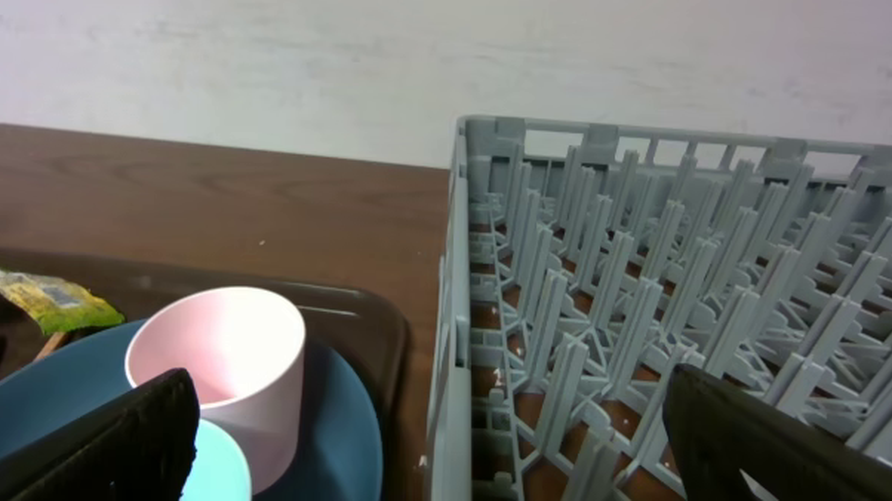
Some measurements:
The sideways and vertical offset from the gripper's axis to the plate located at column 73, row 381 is 183 millimetres to the left and 105 millimetres down.
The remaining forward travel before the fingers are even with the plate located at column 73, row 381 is 122 millimetres.
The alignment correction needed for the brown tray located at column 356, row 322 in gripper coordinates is 48 millimetres to the left and 138 millimetres down.
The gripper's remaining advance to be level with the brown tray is 225 millimetres.
